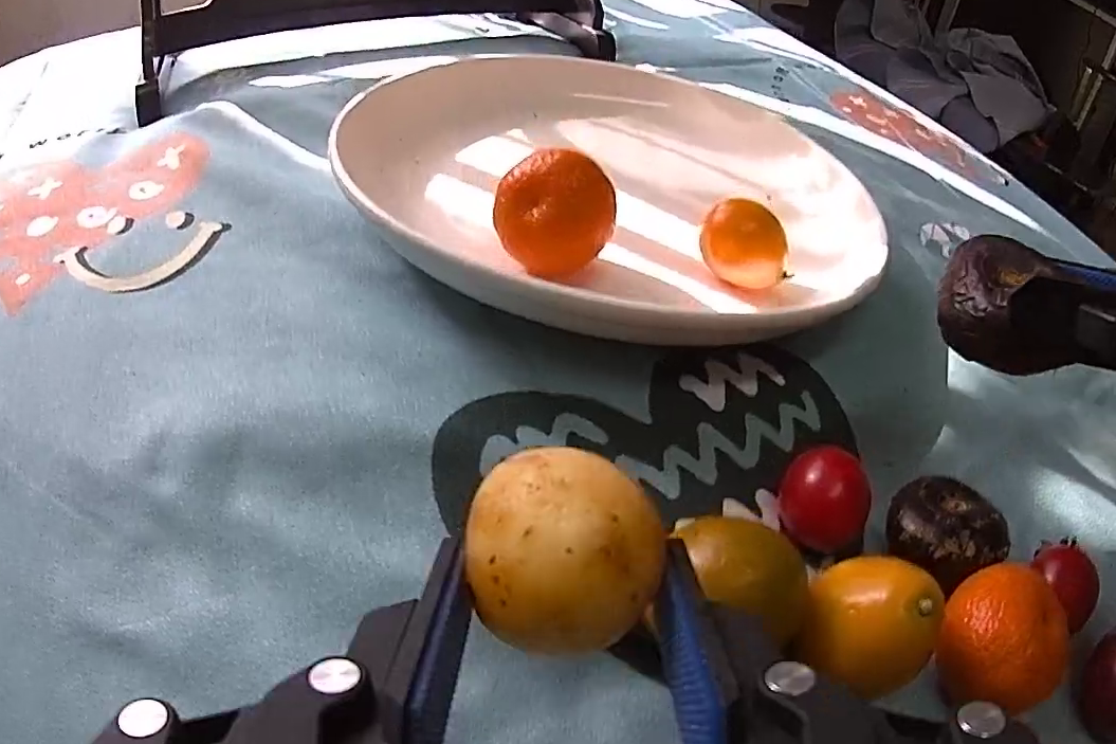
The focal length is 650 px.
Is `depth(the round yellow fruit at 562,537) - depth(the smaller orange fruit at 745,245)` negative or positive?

Negative

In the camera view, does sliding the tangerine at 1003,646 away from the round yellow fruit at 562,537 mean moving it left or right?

Right

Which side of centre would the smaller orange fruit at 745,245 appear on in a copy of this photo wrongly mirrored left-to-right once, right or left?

Left

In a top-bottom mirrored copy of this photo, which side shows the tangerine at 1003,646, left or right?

Right

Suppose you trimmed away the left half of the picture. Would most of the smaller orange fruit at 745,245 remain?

Yes

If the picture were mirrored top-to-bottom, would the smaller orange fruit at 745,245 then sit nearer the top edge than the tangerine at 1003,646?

No

